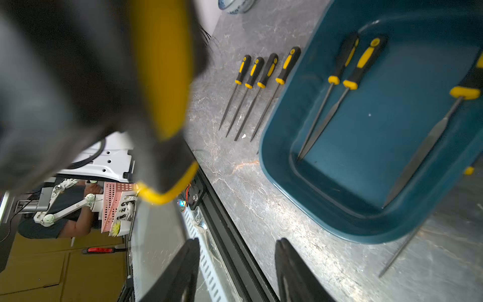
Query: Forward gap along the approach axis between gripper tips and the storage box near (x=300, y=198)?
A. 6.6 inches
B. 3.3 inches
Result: B. 3.3 inches
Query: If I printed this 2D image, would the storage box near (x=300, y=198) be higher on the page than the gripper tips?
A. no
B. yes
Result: B. yes
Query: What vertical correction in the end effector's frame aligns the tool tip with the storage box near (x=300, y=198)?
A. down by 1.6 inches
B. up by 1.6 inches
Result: A. down by 1.6 inches
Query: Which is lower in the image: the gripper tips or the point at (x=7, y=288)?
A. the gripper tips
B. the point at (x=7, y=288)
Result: B. the point at (x=7, y=288)
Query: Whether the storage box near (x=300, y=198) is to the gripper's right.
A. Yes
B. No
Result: A. Yes
